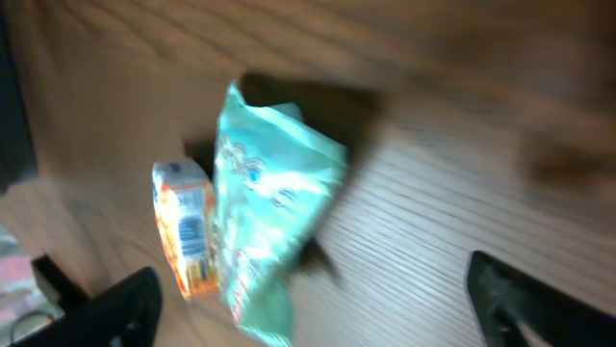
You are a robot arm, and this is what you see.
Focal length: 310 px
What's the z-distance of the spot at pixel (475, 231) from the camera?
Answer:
12.4 cm.
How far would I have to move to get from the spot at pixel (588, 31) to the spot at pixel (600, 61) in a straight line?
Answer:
0.9 cm.
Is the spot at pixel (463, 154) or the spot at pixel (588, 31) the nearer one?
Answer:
The spot at pixel (588, 31).
